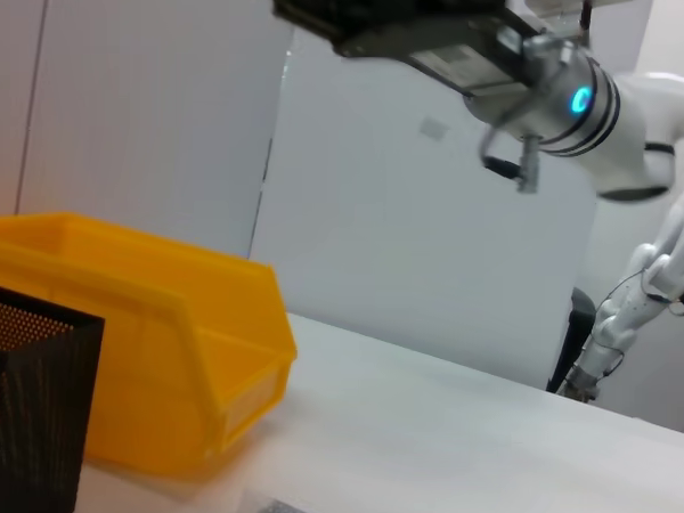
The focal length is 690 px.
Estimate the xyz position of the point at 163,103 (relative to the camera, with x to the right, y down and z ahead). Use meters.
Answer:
(-0.168, -0.145, 0.656)

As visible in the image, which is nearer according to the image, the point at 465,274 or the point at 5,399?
the point at 5,399

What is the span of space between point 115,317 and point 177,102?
1.070 feet

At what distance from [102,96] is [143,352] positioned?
26.4cm

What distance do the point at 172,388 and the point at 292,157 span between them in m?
0.52

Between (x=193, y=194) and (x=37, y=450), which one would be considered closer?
(x=37, y=450)

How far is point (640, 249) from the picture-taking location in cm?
215.2

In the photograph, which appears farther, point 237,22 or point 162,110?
point 237,22

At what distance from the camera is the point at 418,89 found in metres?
0.84

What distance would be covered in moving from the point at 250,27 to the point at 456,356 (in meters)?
0.46

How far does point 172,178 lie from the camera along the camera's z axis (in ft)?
2.30

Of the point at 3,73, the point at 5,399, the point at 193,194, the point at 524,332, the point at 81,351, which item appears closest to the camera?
the point at 5,399

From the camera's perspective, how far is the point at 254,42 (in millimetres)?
793

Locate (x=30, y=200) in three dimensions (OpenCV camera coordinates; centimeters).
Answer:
(-23.6, -4.3, 52.9)

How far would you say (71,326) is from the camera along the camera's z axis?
0.36m

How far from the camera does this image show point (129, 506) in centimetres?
39.3

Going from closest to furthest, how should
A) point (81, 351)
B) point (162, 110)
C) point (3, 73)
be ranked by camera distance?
1. point (81, 351)
2. point (3, 73)
3. point (162, 110)

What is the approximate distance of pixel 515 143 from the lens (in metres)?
0.82

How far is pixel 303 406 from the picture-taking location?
59.0 centimetres

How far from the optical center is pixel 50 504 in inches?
13.86

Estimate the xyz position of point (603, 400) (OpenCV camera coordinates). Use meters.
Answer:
(0.940, 0.520, 2.530)

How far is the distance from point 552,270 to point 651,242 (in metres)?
1.79

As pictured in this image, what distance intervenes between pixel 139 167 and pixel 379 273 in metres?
0.34
